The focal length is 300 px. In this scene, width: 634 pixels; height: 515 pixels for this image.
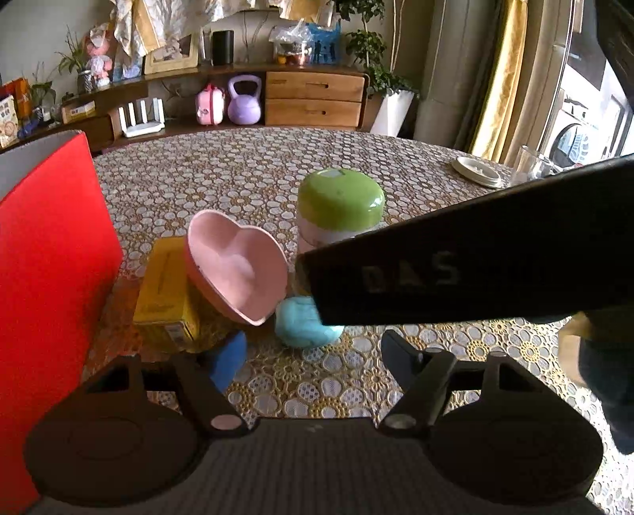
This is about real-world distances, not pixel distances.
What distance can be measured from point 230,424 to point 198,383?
0.093ft

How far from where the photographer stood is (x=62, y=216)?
121 mm

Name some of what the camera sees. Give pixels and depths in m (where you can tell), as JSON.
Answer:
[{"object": "red open box", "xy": [47, 277]}, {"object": "white lid", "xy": [478, 170]}, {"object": "clear glass", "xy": [529, 164]}, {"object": "yellow box", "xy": [169, 297], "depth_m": 0.144}, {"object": "pink heart-shaped dish", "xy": [235, 269], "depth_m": 0.183}]

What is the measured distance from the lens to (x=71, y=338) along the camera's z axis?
0.414 ft

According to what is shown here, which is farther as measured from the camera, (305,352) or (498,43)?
(498,43)

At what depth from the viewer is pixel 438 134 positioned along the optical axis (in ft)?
4.954

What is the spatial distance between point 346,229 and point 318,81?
1.438 m

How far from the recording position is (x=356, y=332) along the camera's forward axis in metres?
0.177

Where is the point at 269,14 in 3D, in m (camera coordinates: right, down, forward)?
(-0.248, -1.404, 1.219)

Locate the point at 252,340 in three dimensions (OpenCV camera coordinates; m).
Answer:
(-0.036, 0.044, 0.167)

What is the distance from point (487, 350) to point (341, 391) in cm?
10.5

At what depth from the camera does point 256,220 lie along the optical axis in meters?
0.253

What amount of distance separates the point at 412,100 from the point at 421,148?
140.1cm

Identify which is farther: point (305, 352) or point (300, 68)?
point (300, 68)

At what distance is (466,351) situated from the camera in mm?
170

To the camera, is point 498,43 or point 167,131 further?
point 167,131

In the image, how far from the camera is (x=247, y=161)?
0.339 metres

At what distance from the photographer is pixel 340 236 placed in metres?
0.143
